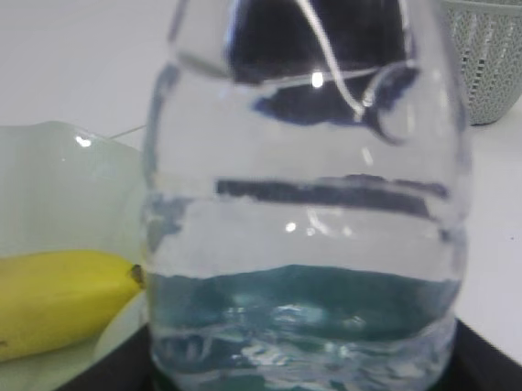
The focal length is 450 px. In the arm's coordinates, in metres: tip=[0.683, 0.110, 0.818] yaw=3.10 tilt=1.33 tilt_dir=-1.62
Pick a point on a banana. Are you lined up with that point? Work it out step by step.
Banana: pixel (59, 297)
Spot straight below the gripper: below the picture
Offset right in the picture ≈ -0.083 m
Offset up in the picture ≈ 0.030 m
Picture right, in the arm's axes = (cos(yaw), sin(yaw)) = (cos(3.10), sin(3.10)) = (-0.999, 0.042)
Picture up, in the arm's axes = (-sin(yaw), cos(yaw)) = (-0.042, -0.999)
Move = offset right × picture right + offset up × picture up = -0.083 × (-0.999, 0.042) + 0.030 × (-0.042, -0.999) = (0.082, -0.033) m
Goal = tip + move = (0.683, 0.110) + (0.082, -0.033) = (0.765, 0.077) m
Length of the move = √(0.082² + (-0.033)²) = 0.088 m
Lined up (within 0.02 m)? 0.088 ≥ 0.02, so no
